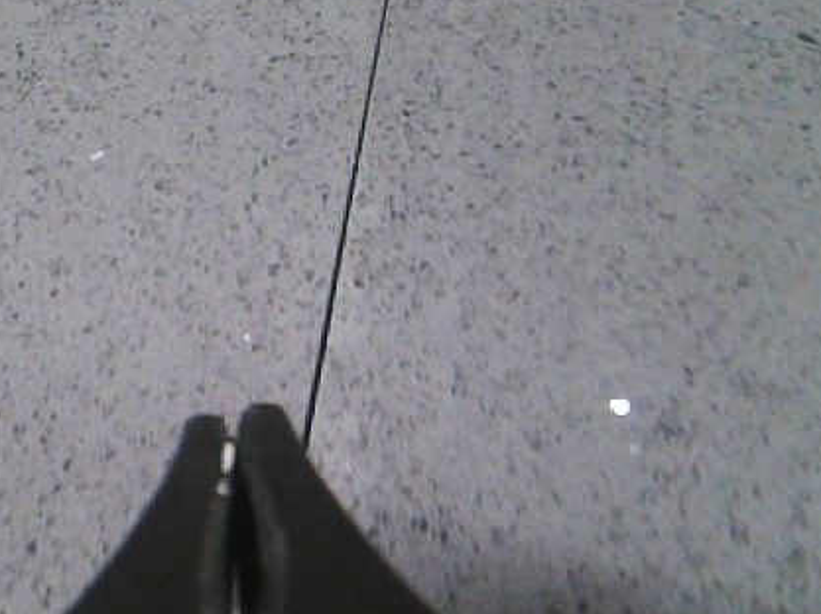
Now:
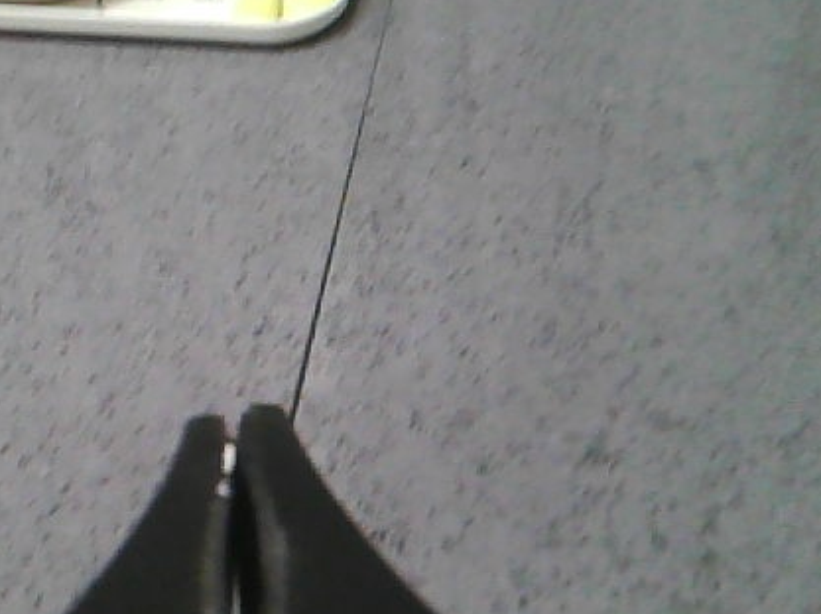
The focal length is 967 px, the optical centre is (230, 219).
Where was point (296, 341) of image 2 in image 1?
[319, 281]
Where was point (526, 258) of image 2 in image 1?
[589, 166]
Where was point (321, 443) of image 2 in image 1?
[352, 410]
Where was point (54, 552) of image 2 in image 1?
[57, 548]
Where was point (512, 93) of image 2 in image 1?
out of view
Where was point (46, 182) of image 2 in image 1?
[20, 66]
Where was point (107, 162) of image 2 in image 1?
[90, 38]
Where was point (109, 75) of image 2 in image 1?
out of view
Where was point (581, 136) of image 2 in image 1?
out of view
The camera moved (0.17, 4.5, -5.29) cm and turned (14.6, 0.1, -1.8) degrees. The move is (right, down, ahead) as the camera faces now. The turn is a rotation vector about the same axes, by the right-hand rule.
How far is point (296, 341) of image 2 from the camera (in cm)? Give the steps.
Same point in image 1: (319, 281)
Lens distortion: small
With the camera's turn undone = (319, 281) rotated by (-14.6, -0.1, 1.8) degrees = (316, 541)
Shift in y = 541 - 341 = 200 px
Pixels from centre = 541 - 219 = 322 px
Depth = (focal length · move down - pixels from centre · move ahead) / shift = (967 · 4.5 - 322 · (-5.29)) / 200 = (4351.5 - (-1703.38)) / 200 = 6054.88 / 200 = 30.3 cm
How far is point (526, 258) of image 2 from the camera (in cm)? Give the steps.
Same point in image 1: (589, 166)
Lens distortion: small
With the camera's turn undone = (589, 166) rotated by (-14.6, -0.1, 1.8) degrees = (592, 427)
Shift in y = 427 - 258 = 169 px
Pixels from centre = 427 - 219 = 208 px
Depth = (focal length · move down - pixels from centre · move ahead) / shift = (967 · 4.5 - 208 · (-5.29)) / 169 = (4351.5 - (-1100.32)) / 169 = 5451.82 / 169 = 32.3 cm
